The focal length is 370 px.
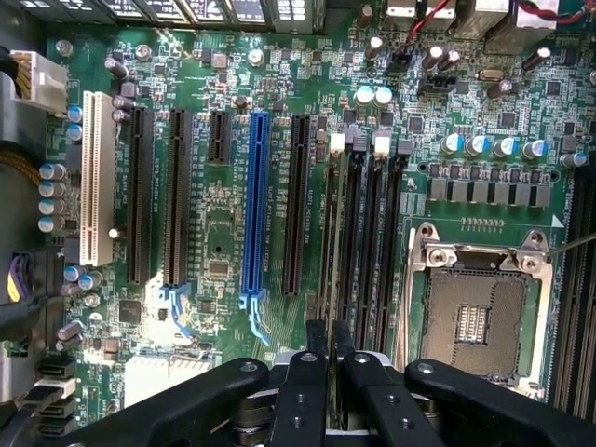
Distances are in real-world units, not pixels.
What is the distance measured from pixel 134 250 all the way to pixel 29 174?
6.7 cm

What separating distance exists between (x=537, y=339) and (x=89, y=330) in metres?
0.240

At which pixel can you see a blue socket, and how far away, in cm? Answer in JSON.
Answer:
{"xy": [253, 205], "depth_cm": 18.3}

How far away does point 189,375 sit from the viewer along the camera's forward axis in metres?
0.191

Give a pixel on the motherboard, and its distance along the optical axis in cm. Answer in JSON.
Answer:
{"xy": [215, 270], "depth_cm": 19.4}

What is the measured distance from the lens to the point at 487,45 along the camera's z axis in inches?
6.94

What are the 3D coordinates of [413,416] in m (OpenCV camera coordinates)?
(0.025, 0.041, 0.078)

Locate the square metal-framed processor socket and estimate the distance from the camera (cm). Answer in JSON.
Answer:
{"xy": [475, 311], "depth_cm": 19.0}

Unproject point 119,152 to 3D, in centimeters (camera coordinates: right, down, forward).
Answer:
(-9.3, -3.9, 19.0)

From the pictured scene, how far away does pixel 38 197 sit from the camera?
19.3 cm

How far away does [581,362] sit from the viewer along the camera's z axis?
188 mm

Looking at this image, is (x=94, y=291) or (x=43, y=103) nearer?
(x=43, y=103)

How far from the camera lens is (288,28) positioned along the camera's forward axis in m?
0.179

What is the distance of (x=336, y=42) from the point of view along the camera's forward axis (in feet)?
0.600

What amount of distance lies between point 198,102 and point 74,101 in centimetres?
6.5

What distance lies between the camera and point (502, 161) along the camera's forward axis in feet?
0.604

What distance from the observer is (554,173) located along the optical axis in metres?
0.183

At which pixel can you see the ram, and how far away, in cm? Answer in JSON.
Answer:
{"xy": [331, 242], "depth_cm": 18.9}

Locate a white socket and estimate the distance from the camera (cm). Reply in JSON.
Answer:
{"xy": [94, 177], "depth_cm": 17.7}

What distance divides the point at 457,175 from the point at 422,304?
0.069m
